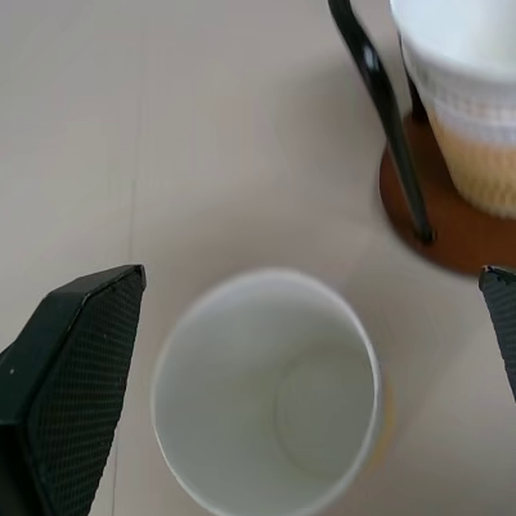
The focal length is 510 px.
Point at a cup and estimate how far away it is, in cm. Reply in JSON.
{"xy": [265, 396], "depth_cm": 21.9}
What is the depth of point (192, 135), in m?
0.307
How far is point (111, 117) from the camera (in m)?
0.342
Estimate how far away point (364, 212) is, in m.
0.248
